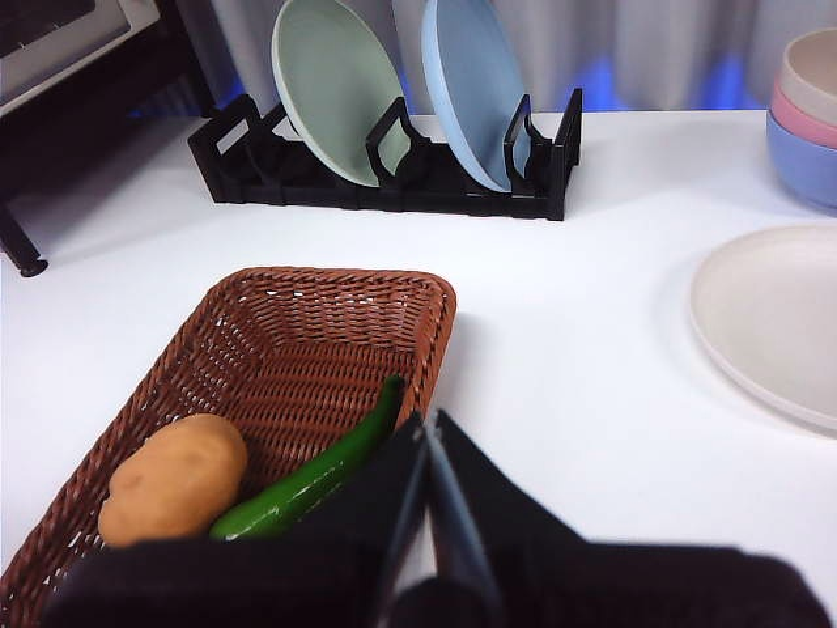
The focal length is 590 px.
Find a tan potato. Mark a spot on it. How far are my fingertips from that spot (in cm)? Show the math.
Where the fingertips would meet: at (428, 426), depth ≈ 13.4 cm
Tan potato: at (178, 483), depth ≈ 33.2 cm
Ahead = object depth - fingertip depth = 33.2 - 13.4 = 19.8 cm
Right of the fingertips ≈ -14.0 cm
Down from the fingertips ≈ 7.0 cm
Distance = sqrt(ahead^2 + right^2 + down^2) = sqrt(19.8^2 + (-14.0)^2 + 7.0^2) = 25.2 cm
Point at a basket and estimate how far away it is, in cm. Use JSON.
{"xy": [285, 352], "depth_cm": 48.5}
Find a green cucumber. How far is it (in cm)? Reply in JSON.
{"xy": [285, 500], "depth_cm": 33.9}
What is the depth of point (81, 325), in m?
0.57
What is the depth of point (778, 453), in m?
0.37
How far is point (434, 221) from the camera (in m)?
0.62
